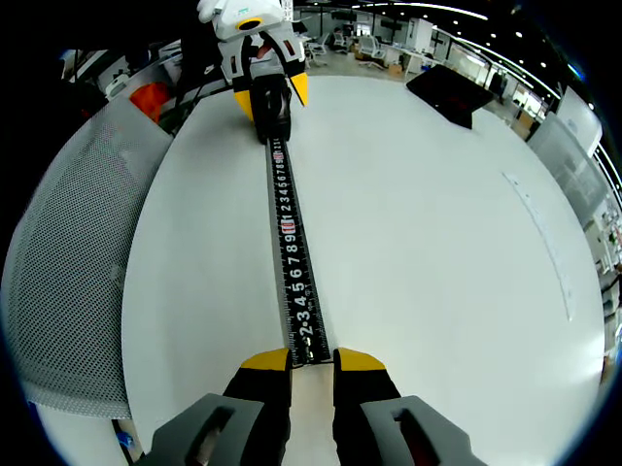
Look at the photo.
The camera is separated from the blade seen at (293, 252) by 15.7 cm.
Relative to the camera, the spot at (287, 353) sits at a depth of 9.5 cm.
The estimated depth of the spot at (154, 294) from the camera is 14.1 cm.
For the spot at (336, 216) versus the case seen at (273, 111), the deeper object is the case seen at (273, 111).
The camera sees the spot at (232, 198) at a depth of 19.2 cm.
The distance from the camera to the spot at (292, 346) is 11.7 cm.
